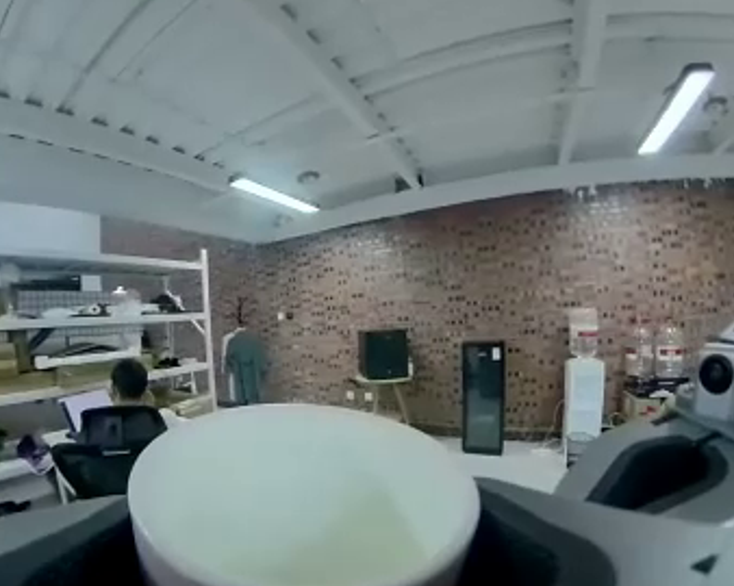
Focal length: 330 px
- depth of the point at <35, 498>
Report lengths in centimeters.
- about 124.3 centimeters
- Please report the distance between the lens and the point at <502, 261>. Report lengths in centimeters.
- about 332.5 centimeters
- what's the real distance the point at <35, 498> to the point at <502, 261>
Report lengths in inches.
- about 175.8 inches
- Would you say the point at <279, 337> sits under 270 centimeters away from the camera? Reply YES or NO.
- NO
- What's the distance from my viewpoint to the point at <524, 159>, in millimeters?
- about 3301 millimeters
